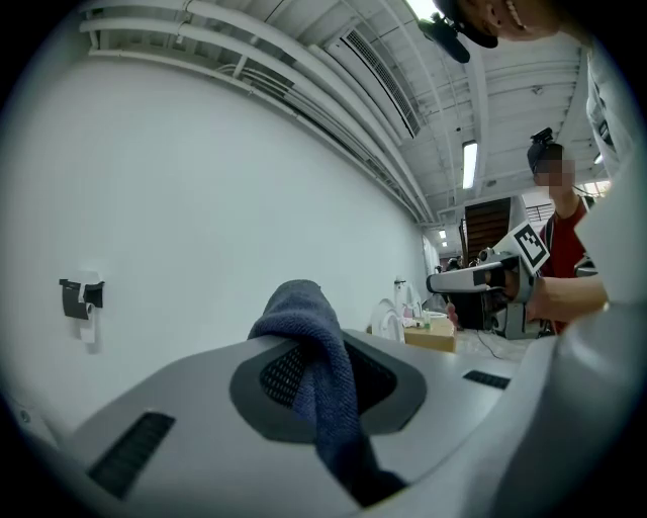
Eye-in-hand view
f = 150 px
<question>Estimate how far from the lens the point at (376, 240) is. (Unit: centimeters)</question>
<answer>184.2 cm</answer>
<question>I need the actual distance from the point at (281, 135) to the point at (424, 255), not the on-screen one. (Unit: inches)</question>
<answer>190.8 in</answer>
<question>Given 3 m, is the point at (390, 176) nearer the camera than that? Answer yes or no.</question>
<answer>yes</answer>
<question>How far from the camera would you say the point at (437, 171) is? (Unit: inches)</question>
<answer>83.8 in</answer>
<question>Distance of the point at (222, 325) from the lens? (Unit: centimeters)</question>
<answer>60.2 cm</answer>
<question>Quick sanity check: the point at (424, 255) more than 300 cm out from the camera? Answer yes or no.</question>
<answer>yes</answer>
